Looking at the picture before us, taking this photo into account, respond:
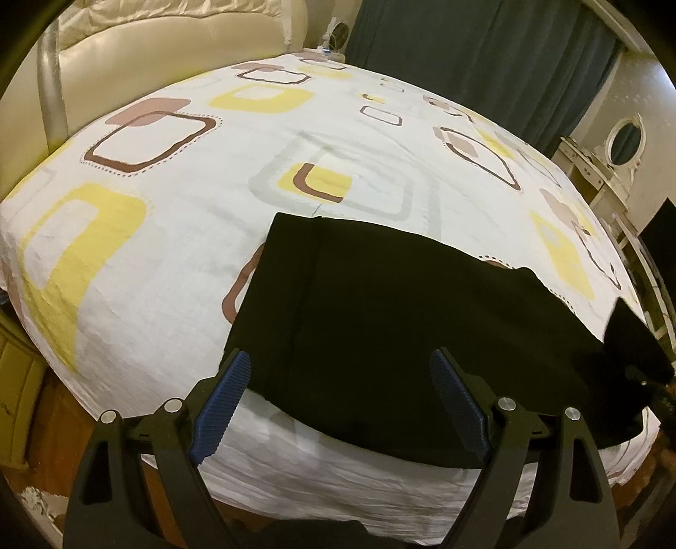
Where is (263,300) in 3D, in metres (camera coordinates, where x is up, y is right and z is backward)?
(-0.014, -0.058, -0.187)

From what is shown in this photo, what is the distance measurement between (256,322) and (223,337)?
3.0cm

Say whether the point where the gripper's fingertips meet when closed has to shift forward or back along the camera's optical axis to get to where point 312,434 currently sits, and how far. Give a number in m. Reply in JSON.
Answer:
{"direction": "forward", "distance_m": 0.022}

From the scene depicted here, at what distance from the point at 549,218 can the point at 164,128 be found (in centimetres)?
86.8

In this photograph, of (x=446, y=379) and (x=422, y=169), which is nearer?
(x=446, y=379)

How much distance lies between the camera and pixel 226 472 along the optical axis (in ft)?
0.418

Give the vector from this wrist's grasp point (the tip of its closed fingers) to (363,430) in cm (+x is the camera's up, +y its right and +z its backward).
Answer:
(-6.1, 1.5, -1.7)

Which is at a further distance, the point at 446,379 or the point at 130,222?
the point at 130,222

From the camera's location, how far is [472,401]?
7.3 cm

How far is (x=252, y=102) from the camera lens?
0.453 meters

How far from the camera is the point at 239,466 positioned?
0.432 feet

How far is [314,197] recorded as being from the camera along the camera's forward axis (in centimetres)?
29.1

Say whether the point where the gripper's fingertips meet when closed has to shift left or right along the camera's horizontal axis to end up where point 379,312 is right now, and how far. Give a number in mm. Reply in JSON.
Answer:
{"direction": "right", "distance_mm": 30}

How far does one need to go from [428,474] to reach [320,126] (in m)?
0.524

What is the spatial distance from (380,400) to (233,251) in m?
0.176

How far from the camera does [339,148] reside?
37.9cm

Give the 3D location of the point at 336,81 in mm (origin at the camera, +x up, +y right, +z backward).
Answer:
(722, -12, -724)

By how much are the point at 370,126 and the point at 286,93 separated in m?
0.258

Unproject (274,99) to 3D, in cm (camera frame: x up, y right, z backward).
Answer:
(43.6, -15.5, -48.7)

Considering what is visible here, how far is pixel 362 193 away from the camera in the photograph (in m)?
0.316

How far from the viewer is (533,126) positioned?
1943mm

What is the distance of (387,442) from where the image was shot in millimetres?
146

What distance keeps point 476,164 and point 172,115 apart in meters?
0.692

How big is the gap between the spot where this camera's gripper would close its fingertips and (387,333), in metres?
0.068

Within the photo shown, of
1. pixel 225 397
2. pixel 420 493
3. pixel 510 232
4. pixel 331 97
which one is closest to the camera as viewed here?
pixel 225 397

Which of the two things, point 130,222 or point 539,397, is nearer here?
point 539,397

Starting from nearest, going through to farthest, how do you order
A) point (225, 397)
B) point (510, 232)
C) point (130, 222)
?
point (225, 397) → point (130, 222) → point (510, 232)
